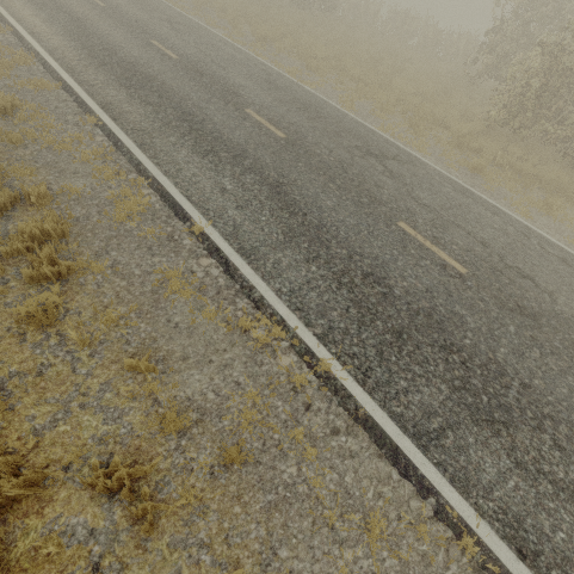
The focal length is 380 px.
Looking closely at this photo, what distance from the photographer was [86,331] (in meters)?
5.35

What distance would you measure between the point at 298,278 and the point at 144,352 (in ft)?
8.57

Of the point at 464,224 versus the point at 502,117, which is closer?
the point at 464,224

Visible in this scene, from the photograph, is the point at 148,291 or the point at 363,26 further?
the point at 363,26

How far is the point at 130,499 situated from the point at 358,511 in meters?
2.38

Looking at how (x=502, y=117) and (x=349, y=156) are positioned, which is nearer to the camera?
(x=349, y=156)

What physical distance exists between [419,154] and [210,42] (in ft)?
31.7

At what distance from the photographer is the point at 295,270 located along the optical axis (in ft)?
21.5

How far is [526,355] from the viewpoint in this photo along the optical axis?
5876 millimetres

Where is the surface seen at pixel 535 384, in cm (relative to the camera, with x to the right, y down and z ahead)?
(374, 147, 547)

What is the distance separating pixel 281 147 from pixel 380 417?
7175 millimetres

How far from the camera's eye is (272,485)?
427cm

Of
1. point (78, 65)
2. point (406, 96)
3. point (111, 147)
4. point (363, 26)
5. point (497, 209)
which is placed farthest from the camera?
point (363, 26)

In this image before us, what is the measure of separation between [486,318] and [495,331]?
29 centimetres

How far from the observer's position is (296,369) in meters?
5.37

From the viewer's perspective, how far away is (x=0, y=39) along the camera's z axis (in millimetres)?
12091

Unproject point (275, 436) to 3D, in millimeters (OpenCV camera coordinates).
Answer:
(-131, 1814, 4670)

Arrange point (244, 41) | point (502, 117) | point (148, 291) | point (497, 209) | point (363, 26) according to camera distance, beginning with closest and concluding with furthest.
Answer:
point (148, 291) → point (497, 209) → point (502, 117) → point (244, 41) → point (363, 26)

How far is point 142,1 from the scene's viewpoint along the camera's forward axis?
17681 millimetres

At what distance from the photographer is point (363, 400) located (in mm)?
5012

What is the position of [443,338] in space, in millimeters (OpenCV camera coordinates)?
(2495, 813, 5892)
